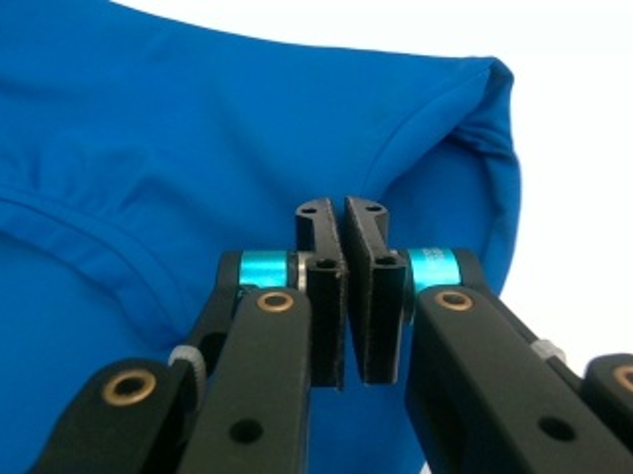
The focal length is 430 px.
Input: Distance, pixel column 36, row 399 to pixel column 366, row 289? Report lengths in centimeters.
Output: approximately 13.1 cm
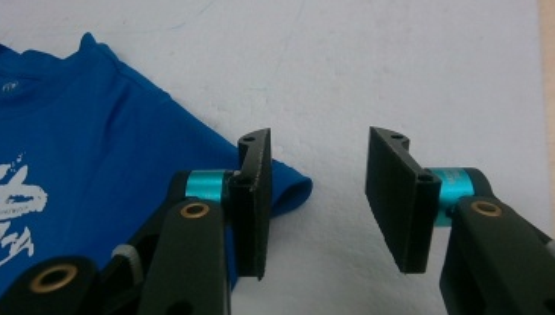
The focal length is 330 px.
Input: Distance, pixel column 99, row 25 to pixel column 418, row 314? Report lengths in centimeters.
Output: approximately 29.8 cm
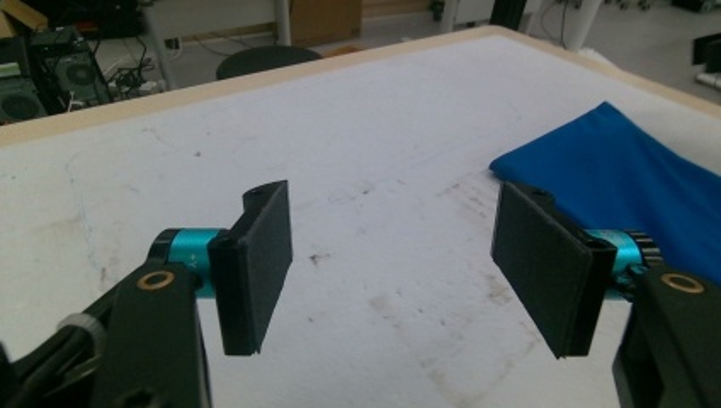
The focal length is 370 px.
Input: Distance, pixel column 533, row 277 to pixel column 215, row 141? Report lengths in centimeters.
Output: approximately 30.9 cm
